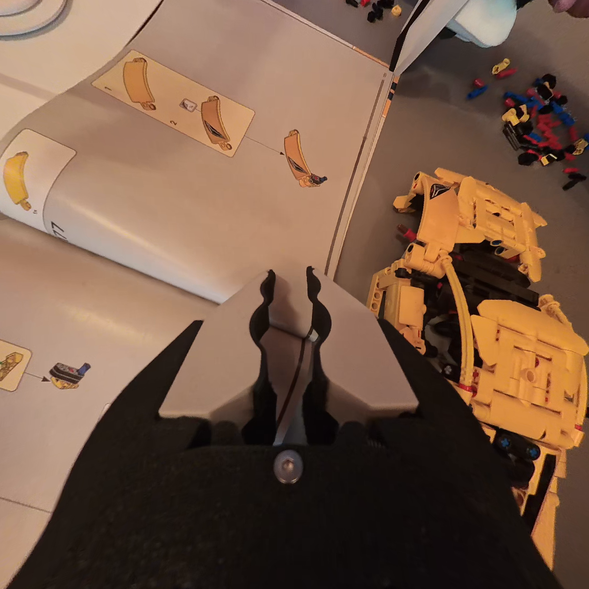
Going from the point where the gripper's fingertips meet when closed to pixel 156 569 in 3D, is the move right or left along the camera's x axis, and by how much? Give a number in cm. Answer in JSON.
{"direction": "left", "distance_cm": 2.1}

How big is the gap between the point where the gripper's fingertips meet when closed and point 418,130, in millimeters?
188

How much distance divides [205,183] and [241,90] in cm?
9.7

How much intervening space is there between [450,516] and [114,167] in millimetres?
194

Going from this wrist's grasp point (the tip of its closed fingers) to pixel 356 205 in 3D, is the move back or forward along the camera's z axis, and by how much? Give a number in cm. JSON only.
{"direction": "forward", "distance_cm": 4.3}

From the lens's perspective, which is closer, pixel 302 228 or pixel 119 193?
pixel 119 193

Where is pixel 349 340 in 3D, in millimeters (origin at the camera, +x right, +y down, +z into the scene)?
(19, 16, 85)

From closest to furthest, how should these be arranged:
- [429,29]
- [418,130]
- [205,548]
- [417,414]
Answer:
1. [205,548]
2. [417,414]
3. [429,29]
4. [418,130]

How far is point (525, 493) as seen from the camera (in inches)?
4.61

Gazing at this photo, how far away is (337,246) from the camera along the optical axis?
183mm

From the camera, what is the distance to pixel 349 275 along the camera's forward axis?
18.5 cm

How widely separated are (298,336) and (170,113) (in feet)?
0.557

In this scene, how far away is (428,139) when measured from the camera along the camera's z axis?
0.733 feet

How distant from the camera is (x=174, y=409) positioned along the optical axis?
6.4cm

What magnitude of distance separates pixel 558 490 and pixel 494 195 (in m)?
0.227

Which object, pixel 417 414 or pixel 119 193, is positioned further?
pixel 119 193

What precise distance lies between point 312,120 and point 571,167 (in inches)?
10.85

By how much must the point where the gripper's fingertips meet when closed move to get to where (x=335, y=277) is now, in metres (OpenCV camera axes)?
(0.030, 0.002, 0.029)

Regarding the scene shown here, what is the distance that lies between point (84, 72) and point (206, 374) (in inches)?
9.13

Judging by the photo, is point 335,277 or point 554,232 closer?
point 335,277

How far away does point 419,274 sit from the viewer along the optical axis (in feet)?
0.483

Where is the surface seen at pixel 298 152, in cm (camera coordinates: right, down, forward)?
(0.3, -10.9, 19.0)

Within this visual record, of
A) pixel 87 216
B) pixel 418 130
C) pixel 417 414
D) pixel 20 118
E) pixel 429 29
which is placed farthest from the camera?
pixel 418 130

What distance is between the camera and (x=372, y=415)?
6.4cm

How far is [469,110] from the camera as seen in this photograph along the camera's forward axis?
24.0 centimetres

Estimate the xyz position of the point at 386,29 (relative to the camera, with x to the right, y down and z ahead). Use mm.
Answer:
(88, -254, 237)

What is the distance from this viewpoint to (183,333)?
0.289 feet
